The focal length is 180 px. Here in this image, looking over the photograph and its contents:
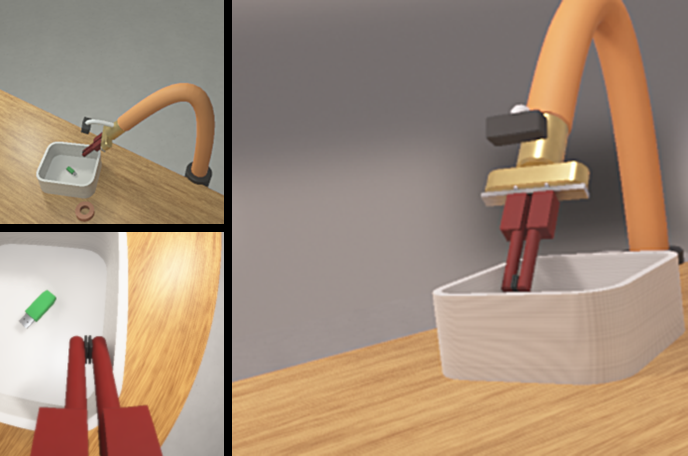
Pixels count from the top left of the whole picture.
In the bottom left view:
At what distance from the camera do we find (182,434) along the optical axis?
101.9 centimetres

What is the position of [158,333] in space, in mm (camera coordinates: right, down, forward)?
(54, -10, 209)

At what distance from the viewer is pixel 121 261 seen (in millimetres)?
134

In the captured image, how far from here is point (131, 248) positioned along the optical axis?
0.22 m

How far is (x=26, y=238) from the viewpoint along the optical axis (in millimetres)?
178

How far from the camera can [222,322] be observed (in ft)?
3.94

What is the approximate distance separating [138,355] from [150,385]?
3.6cm

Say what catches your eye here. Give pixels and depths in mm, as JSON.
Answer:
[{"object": "USB stick", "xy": [38, 308], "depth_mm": 172}]

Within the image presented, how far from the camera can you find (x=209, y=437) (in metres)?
1.05

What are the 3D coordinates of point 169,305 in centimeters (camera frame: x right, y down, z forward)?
(7.3, -4.4, 21.9)

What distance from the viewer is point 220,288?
125.5 cm

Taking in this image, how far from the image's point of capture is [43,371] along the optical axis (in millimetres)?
174
